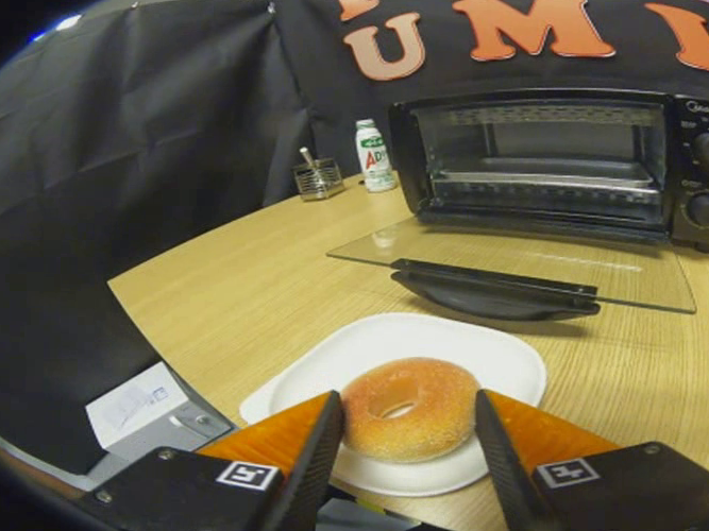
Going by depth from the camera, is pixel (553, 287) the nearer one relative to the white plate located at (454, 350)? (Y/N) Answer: Y
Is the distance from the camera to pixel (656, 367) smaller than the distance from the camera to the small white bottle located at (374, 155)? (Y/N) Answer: Y
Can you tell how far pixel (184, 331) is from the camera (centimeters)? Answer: 35.2
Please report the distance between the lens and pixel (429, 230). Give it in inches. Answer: 16.7
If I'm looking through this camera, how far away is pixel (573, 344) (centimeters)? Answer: 18.2
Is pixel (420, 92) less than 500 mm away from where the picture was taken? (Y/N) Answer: N
